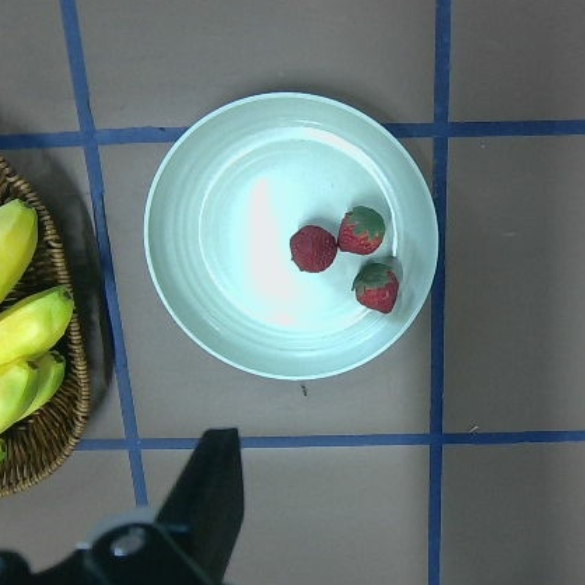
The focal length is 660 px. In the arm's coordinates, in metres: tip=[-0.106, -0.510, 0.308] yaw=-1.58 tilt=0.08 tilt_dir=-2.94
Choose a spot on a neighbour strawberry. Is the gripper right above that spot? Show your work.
Neighbour strawberry: pixel (314, 248)
Going straight down, the gripper lands at: (407, 213)
Error right in the picture ≈ -0.062 m
Error up in the picture ≈ -0.019 m
Picture right, in the arm's axes = (cos(yaw), sin(yaw)) = (cos(-1.58), sin(-1.58)) = (-0.009, -1.000)
Picture up, in the arm's axes = (-sin(yaw), cos(yaw)) = (1.000, -0.009)
Move = error right × picture right + error up × picture up = -0.062 × (-0.009, -1.000) + (-0.019) × (1.000, -0.009) = (-0.018, 0.062) m
Goal = tip + move = (-0.106, -0.510) + (-0.018, 0.062) = (-0.124, -0.448) m
Length of the move = √((-0.018)² + 0.062²) = 0.065 m
Lined up (within 0.02 m)? 0.065 ≥ 0.02, so no
